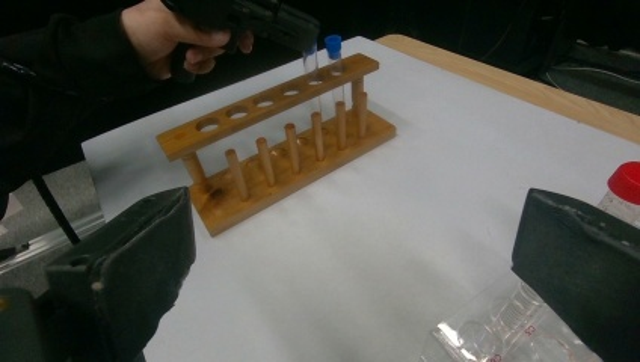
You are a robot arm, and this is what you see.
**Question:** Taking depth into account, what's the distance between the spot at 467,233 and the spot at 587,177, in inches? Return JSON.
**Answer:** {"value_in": 5.9}

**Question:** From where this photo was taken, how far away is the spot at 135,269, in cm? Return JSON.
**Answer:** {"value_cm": 6.2}

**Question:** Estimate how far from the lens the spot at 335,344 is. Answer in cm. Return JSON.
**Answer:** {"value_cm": 23.2}

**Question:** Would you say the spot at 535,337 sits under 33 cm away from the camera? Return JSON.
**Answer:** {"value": true}

